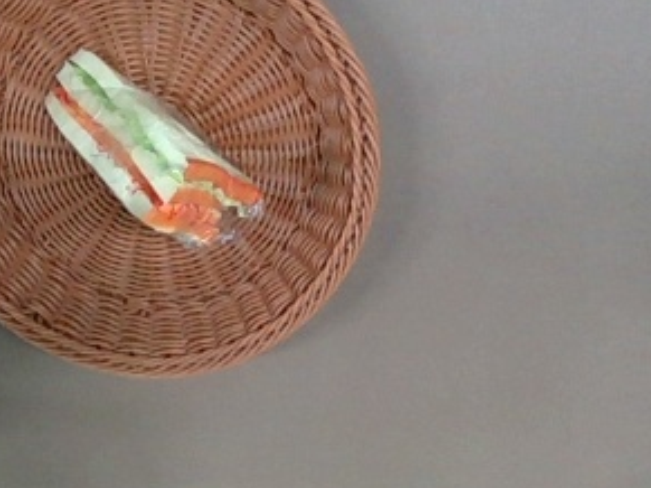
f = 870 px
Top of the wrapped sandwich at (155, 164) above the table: 6.5 centimeters
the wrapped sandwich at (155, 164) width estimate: 6.2 centimeters
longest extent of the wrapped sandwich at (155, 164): 15.5 centimeters
